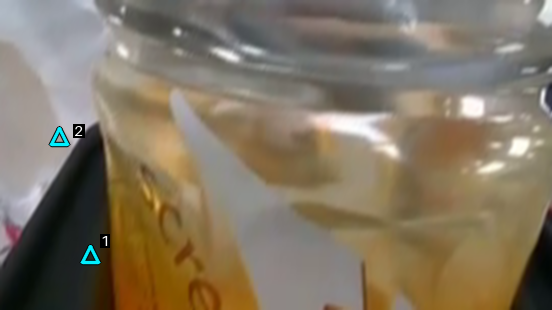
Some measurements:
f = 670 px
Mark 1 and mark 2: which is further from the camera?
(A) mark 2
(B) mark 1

A

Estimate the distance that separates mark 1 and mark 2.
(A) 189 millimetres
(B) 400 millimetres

B

